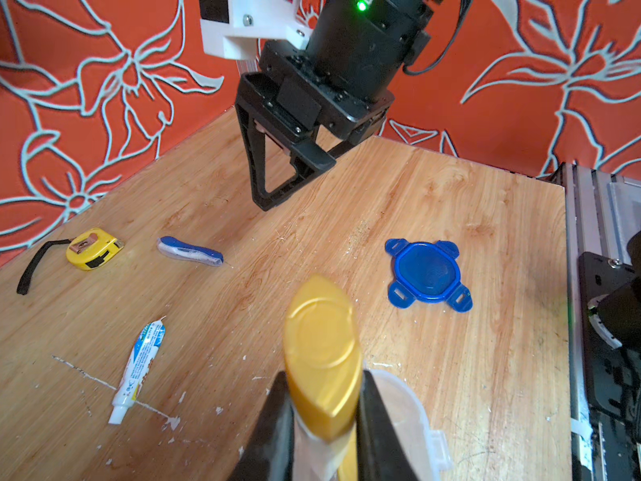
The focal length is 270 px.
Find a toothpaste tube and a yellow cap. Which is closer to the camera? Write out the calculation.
Toothpaste tube: pixel (150, 338), depth ≈ 30.4 cm
Yellow cap: pixel (321, 369), depth ≈ 7.8 cm
Depths: 7.8 < 30.4
Closer to the camera: yellow cap
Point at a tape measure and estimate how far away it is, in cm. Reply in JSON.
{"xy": [94, 246], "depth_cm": 37.8}
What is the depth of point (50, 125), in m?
0.412
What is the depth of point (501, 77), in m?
0.477
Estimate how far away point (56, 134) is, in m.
0.422
